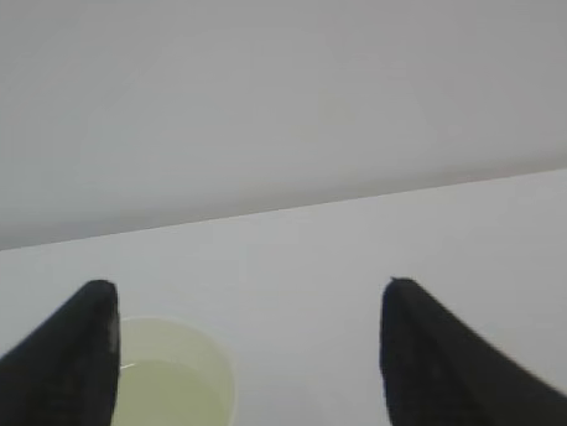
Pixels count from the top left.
Tell me the distance between the surface at (316, 401) and the surface at (258, 357).
1) 6.5 centimeters 2) 4.2 centimeters
-> 2
Tell me the distance between the surface at (436, 375) and the surface at (381, 95).
1) 39.5 centimeters 2) 8.9 centimeters 3) 4.2 centimeters 4) 18.8 centimeters
-> 1
Tell me the distance between the surface at (477, 5) and the surface at (149, 306).
1) 19.7 centimeters 2) 31.3 centimeters
-> 2
From where the camera stands, is the surface at (149, 306) or the surface at (316, 401) closer?
1) the surface at (149, 306) 2) the surface at (316, 401)
-> 2
From the camera's point of view, which is nearer: the surface at (381, 95) or the surface at (436, 375)?
1) the surface at (436, 375) 2) the surface at (381, 95)
-> 1
How far is the surface at (258, 357) from me, looking through this camera?
1) 185.4 centimeters 2) 60.3 centimeters 3) 105.8 centimeters 4) 34.4 centimeters
-> 4
